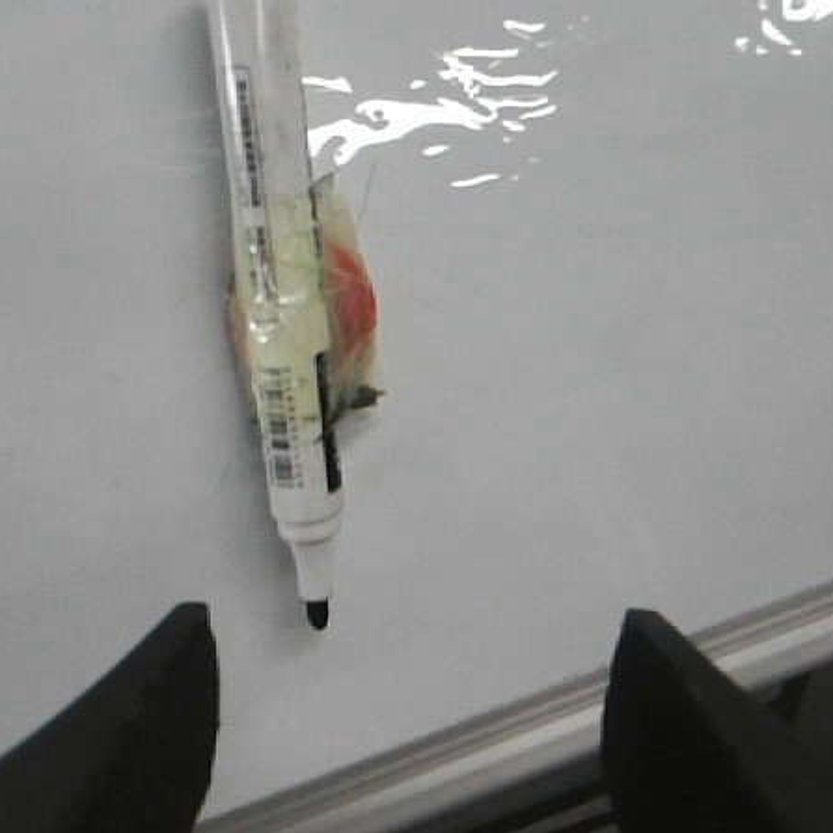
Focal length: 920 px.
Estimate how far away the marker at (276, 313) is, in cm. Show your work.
Actual size ≈ 1.7 cm
Edge pixels: (247, 317), (326, 308)
Apparent size = √((326 - 247)² + (317 - 308)²) = 80 px
Distance = focal length × actual size / apparent size = 920 × 1.7 / 80 = 19.6 cm
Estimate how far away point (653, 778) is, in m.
0.098
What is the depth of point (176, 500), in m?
0.205
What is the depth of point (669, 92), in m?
0.212
